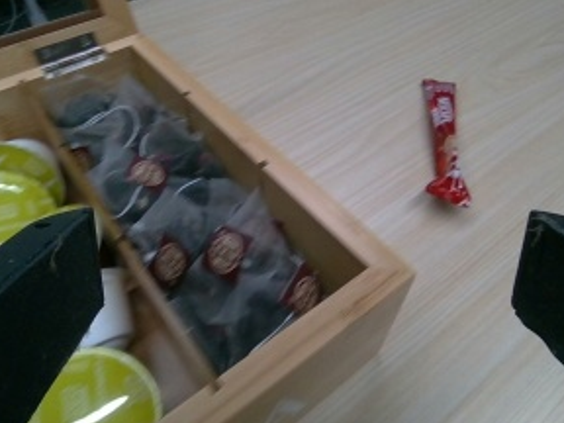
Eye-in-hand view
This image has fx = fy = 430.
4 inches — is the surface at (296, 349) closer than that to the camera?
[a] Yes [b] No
b

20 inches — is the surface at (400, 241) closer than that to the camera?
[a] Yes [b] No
a

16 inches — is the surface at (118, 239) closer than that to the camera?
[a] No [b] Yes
b

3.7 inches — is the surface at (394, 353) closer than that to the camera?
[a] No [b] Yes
a

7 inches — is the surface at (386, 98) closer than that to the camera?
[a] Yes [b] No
b

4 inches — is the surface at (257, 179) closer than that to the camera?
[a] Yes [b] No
b

